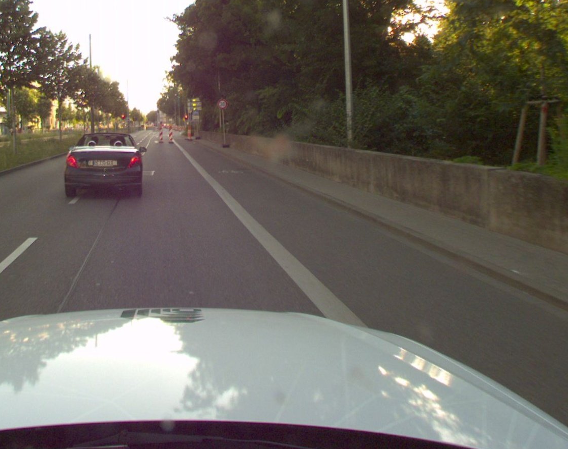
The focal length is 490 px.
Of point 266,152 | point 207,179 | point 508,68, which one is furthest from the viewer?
point 266,152

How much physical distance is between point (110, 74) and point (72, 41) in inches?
792

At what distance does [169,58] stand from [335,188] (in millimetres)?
37301

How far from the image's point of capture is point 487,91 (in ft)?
33.4

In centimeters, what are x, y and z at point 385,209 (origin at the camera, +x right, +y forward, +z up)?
(153, 886, 29)

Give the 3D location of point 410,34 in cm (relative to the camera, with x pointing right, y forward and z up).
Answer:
(372, 1564, 568)

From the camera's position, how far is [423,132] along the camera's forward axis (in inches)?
541

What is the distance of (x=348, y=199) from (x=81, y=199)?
522 cm

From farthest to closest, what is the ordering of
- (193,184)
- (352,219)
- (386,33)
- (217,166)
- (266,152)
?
(266,152) → (217,166) → (386,33) → (193,184) → (352,219)

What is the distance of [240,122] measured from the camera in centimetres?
2945

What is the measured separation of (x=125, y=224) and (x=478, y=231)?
4.75 meters

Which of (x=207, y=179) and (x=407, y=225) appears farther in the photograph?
(x=207, y=179)

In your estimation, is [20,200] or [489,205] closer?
[489,205]

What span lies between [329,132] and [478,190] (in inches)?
291

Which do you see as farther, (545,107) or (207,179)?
(207,179)

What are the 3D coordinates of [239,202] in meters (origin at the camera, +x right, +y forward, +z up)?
(-0.91, 9.84, 0.41)

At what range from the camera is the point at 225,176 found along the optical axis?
1457 centimetres

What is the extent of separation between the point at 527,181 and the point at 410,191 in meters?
2.71

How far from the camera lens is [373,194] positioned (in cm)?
1031

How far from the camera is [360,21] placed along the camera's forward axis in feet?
49.7

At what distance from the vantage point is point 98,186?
364 inches

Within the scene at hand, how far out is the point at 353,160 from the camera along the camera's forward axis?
37.5ft

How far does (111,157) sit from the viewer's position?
30.6ft
